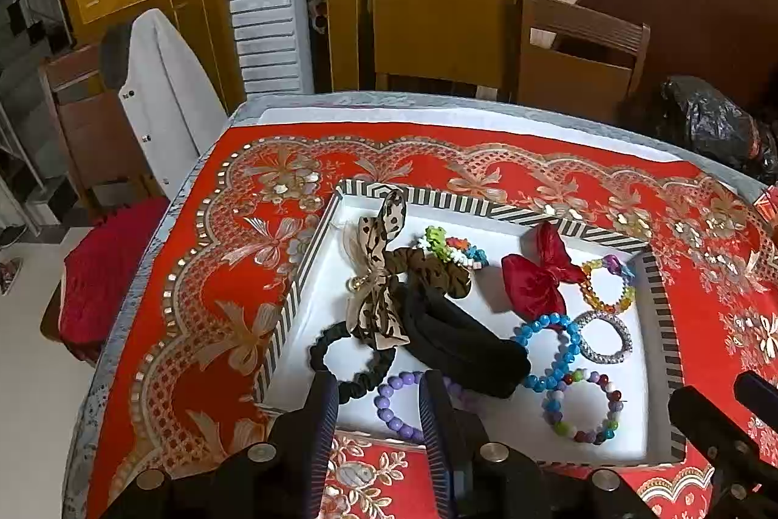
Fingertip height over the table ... 141 millimeters
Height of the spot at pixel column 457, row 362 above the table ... 32 millimeters
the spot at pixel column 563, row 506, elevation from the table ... 190 millimeters
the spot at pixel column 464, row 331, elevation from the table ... 38 millimeters
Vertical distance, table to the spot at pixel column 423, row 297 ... 45 millimeters
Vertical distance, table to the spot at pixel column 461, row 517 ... 188 millimeters
